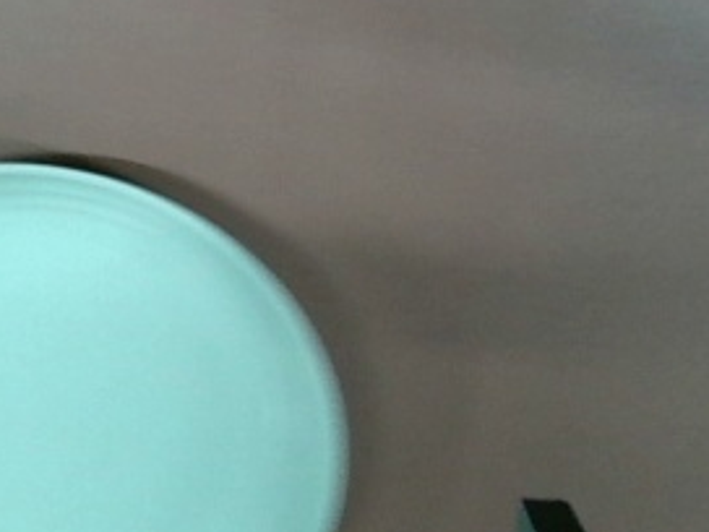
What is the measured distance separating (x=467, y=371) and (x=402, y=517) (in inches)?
2.43

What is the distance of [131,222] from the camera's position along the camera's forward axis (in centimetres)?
31.9

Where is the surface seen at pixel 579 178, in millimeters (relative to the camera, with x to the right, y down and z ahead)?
(74, -30, 339)

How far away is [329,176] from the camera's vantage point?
32.9cm

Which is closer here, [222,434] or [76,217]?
[76,217]

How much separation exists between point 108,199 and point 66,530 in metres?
0.127

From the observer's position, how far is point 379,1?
310 millimetres

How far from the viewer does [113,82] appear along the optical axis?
31.0cm

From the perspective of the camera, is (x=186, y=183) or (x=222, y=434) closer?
(x=186, y=183)

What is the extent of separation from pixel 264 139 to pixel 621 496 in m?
0.188

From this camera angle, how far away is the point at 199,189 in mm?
326

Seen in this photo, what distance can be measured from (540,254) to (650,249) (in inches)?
1.48

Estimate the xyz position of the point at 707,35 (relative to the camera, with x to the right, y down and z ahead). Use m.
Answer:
(0.113, -0.074, 0.326)

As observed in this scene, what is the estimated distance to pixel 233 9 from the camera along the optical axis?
1.003ft

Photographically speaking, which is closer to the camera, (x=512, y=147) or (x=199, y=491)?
(x=512, y=147)

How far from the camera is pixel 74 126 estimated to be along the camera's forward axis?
12.34 inches

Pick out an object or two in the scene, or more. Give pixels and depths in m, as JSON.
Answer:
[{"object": "mint-green plate", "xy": [22, 428], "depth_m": 0.345}]

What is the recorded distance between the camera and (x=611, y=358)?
364 mm
